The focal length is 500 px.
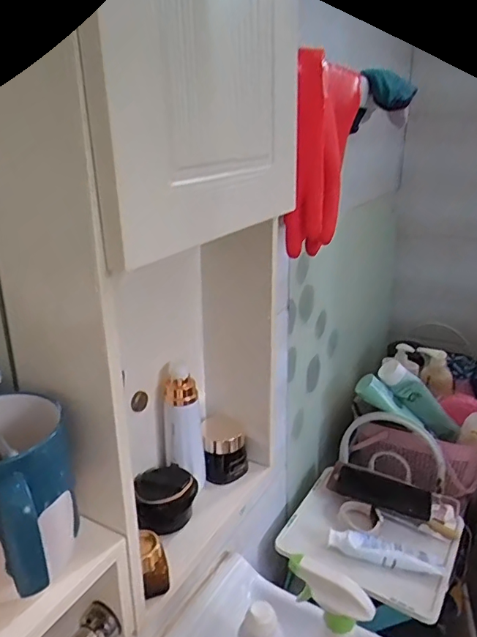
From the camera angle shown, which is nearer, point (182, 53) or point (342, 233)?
point (182, 53)

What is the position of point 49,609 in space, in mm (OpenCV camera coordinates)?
(-117, 181, 309)

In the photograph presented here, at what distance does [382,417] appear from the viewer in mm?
956

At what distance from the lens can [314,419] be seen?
96.5 cm

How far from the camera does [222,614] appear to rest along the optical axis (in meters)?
0.668

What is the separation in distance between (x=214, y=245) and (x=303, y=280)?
0.330 meters

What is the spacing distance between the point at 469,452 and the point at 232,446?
1.913ft

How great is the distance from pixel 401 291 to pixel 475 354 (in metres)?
0.250

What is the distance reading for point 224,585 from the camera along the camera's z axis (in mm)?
695

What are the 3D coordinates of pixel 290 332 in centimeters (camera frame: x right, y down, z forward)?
(8.5, 2.2, 80.9)

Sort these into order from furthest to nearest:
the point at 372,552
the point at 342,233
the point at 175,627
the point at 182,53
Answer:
the point at 342,233
the point at 372,552
the point at 175,627
the point at 182,53

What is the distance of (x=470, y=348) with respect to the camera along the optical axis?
4.231ft

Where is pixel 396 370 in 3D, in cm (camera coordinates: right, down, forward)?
(30.3, 10.0, 95.5)

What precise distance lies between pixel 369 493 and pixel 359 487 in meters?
0.022

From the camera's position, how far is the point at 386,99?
0.676m

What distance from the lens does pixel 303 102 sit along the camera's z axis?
0.535 meters

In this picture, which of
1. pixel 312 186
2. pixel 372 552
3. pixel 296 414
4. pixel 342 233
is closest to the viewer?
pixel 312 186

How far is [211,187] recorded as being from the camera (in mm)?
468

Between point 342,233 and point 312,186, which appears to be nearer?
point 312,186

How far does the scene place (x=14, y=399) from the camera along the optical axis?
327 mm

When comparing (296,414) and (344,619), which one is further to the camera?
(296,414)

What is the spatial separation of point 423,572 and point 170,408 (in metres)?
0.538

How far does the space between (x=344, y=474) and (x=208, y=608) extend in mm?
390
